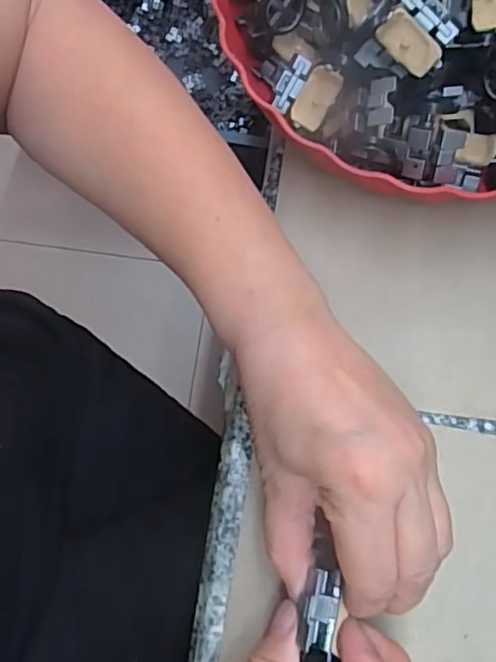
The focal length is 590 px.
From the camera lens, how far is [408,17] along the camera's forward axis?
0.272 meters

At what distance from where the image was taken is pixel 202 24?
3.685ft

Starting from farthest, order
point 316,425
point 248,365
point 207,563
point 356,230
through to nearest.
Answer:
1. point 356,230
2. point 207,563
3. point 248,365
4. point 316,425

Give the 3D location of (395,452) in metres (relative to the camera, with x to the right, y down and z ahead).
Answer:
(0.053, 0.042, 0.216)

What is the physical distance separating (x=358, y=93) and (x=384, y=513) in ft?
0.658

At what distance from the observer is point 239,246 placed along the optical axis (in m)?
0.251

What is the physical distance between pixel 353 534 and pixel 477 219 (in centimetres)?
19.3

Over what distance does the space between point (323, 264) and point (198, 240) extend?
9.9 cm

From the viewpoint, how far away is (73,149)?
10.56 inches

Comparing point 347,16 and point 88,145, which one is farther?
point 347,16

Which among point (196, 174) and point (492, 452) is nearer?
point (196, 174)

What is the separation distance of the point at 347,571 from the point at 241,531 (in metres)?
0.079

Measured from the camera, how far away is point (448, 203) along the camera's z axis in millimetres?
323

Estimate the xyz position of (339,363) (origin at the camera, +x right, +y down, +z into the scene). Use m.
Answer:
(0.037, 0.012, 0.242)

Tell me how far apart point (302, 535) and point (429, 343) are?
122 mm

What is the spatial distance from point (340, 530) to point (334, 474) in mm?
20

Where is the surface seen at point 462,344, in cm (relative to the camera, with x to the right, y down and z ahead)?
(11.3, 0.6, 31.1)

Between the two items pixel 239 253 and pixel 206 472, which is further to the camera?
pixel 206 472

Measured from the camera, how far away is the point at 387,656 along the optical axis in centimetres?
23.9

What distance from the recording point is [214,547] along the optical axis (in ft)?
0.942

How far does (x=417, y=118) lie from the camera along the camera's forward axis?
30.1cm

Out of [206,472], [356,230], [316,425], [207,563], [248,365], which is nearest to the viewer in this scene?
[316,425]

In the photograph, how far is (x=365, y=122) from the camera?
0.280 meters
